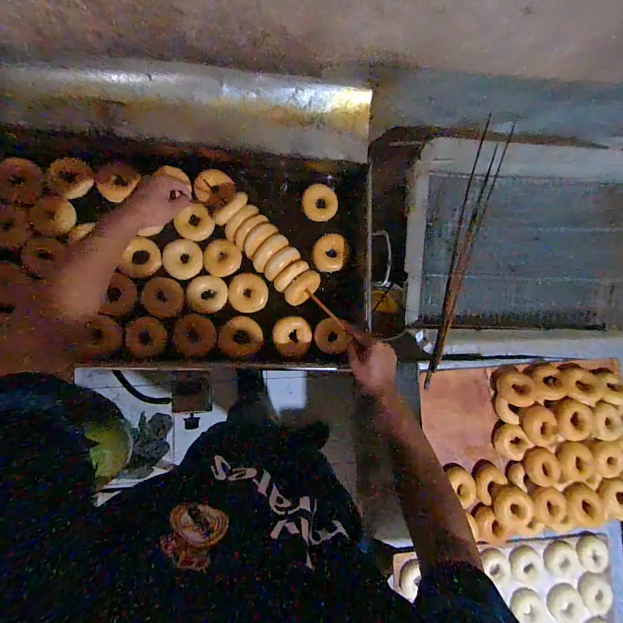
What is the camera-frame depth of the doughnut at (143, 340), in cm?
74.8
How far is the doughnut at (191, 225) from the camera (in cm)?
80.7
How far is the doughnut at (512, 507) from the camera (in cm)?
83.4
